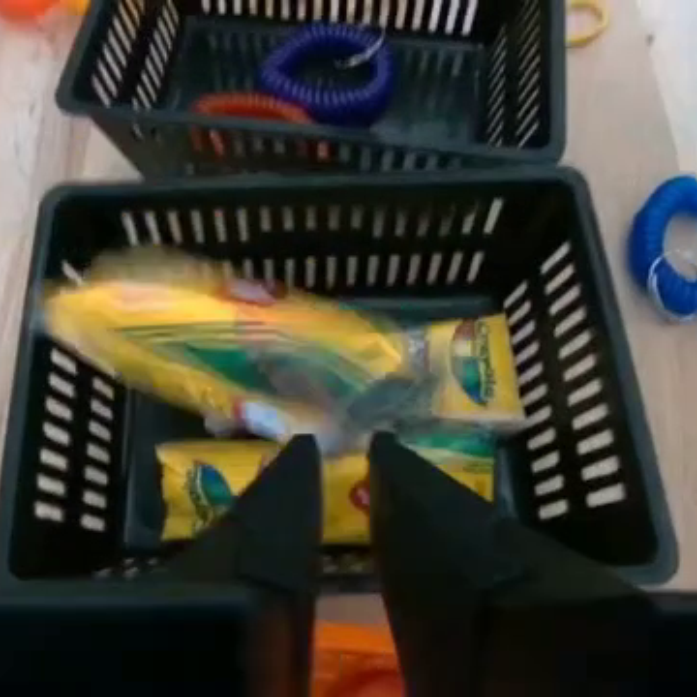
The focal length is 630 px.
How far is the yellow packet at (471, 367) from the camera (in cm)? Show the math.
Actual size ≈ 3.1 cm
Edges: (465, 321), (479, 422)
Size in pixels = √((479 - 465)² + (422 - 321)²) = 102 px
Depth = focal length · actual size / size in pixels = 630 · 3.1 / 102 = 19.1 cm
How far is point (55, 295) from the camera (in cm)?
16.6
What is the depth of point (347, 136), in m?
0.188
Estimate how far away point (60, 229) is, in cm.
17.9
